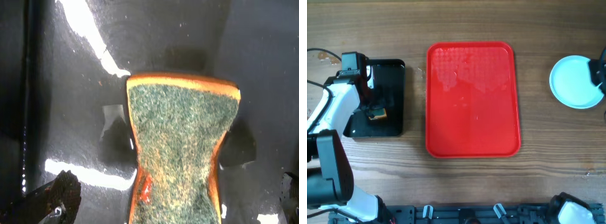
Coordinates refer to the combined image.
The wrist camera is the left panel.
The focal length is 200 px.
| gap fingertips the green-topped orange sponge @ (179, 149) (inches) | 0.6 |
